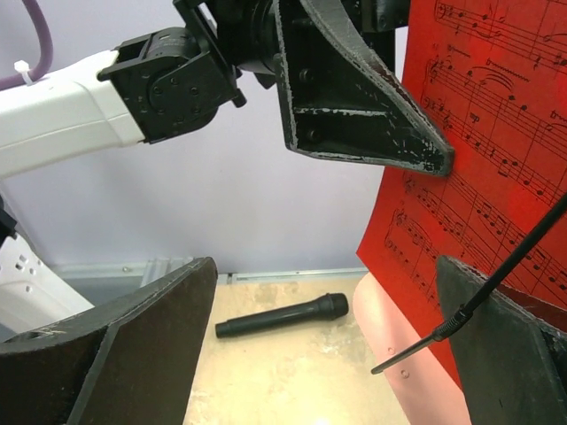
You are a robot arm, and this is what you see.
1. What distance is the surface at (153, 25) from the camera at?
Close to 55 centimeters.
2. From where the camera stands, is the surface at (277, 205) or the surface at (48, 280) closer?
Should be the surface at (48, 280).
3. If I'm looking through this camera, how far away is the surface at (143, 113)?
About 28 centimeters.
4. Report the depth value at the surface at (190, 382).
13 centimeters from the camera.
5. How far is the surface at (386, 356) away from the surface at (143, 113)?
Just about 23 centimeters.
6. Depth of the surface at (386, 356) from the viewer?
It's roughly 19 centimeters from the lens.
